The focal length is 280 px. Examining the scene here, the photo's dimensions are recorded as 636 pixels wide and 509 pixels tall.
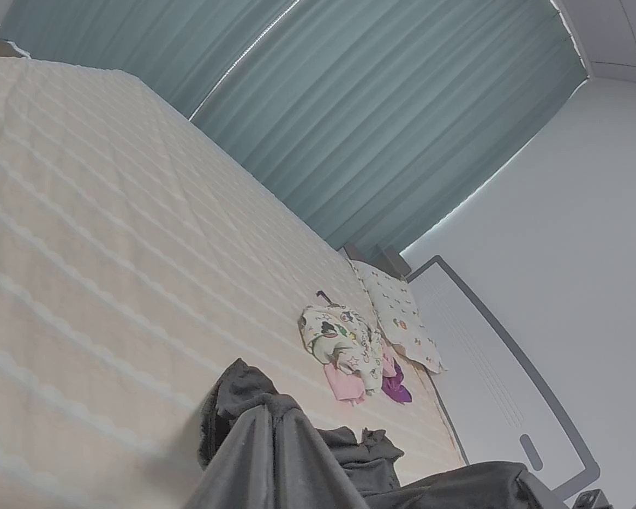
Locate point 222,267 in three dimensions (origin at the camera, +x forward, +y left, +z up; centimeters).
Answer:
(58.5, 20.4, -2.6)

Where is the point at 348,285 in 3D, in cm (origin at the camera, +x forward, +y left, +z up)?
(132.9, -14.5, -14.2)

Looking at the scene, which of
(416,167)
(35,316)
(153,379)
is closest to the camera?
(35,316)

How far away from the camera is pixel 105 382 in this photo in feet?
0.748

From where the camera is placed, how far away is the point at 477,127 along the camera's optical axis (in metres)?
1.765

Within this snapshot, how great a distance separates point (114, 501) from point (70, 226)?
358 millimetres

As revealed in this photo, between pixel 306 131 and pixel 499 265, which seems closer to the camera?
pixel 499 265

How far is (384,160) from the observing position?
1.807 m

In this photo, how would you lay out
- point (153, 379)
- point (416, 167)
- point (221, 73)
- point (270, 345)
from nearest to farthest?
point (153, 379) < point (270, 345) < point (221, 73) < point (416, 167)

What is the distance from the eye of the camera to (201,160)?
93.6cm

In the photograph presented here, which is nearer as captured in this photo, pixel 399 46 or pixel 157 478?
pixel 157 478

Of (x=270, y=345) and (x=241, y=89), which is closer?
(x=270, y=345)

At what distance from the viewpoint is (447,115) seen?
1704mm

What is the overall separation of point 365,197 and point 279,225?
0.954m

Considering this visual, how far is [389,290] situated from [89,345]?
1470mm

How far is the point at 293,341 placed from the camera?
1.996ft

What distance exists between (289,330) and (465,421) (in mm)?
992

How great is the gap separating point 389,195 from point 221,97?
1.248m

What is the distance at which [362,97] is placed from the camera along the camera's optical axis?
5.226 feet

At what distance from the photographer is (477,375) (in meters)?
1.164

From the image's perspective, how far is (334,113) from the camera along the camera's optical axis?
1616 mm

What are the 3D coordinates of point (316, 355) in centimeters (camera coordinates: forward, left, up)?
(63.1, 0.1, -23.2)

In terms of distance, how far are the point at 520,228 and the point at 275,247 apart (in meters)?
1.463
